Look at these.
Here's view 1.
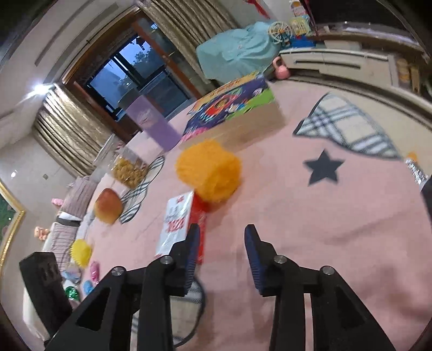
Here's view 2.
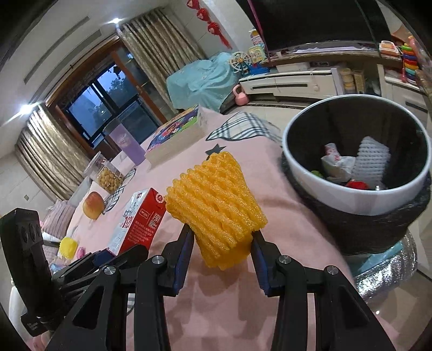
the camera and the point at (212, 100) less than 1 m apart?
no
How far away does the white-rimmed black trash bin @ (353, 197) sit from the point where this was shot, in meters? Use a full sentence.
The distance from the camera to the white-rimmed black trash bin @ (353, 197) is 0.097 m.
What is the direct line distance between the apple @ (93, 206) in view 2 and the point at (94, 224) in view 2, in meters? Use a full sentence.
The distance from the apple @ (93, 206) in view 2 to the point at (94, 224) in view 2 is 0.060 m.
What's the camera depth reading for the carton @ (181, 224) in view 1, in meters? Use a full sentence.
The carton @ (181, 224) in view 1 sits 0.175 m from the camera.
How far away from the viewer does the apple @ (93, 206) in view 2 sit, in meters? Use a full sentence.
The distance from the camera to the apple @ (93, 206) in view 2 is 0.433 m.
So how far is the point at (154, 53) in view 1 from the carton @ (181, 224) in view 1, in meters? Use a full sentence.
The distance separating the point at (154, 53) in view 1 and the carton @ (181, 224) in view 1 is roughly 3.932 m.
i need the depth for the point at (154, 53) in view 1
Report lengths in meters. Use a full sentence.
The camera is separated from the point at (154, 53) in view 1 by 2.504 m.
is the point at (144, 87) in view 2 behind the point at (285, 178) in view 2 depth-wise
yes
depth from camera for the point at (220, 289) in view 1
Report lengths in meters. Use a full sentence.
The z-distance from the camera to the point at (220, 289) in view 1 is 0.133 m.
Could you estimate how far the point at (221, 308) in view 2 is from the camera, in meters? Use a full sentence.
Seen from the camera, the point at (221, 308) in view 2 lies at a depth of 0.119 m.
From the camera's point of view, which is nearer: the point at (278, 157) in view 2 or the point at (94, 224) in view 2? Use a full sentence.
Comparing the point at (278, 157) in view 2 with the point at (94, 224) in view 2, the nearer to the camera is the point at (278, 157) in view 2.
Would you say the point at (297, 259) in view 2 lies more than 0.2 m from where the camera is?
no
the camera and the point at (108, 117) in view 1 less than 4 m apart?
yes
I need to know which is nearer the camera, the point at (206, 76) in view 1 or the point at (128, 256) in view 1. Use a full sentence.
Between the point at (206, 76) in view 1 and the point at (128, 256) in view 1, the lens is nearest to the point at (128, 256) in view 1.
